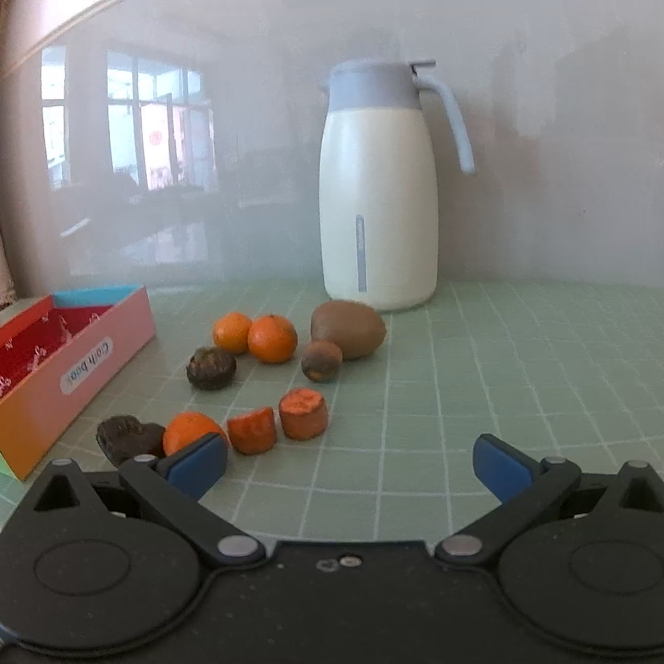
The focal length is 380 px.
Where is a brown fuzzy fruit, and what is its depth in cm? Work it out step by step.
Position in the image: (322, 358)
Edges: (321, 340), (321, 382)
Span in the image = 382 - 340 = 42 px
True span ≈ 3.1 cm
Distance = focal length · true span / span in the image = 380 · 3.1 / 42 = 28.0 cm
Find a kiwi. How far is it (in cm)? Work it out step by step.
Position in the image: (353, 326)
Edges: (315, 308), (379, 346)
Span in the image = √((379 - 315)² + (346 - 308)²) = 74 px
True span ≈ 6.0 cm
Distance = focal length · true span / span in the image = 380 · 6.0 / 74 = 30.8 cm
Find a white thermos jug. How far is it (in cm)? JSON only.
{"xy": [378, 173], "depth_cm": 33.8}
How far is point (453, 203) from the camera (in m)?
0.456
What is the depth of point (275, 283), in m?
0.504
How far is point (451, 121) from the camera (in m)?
0.319
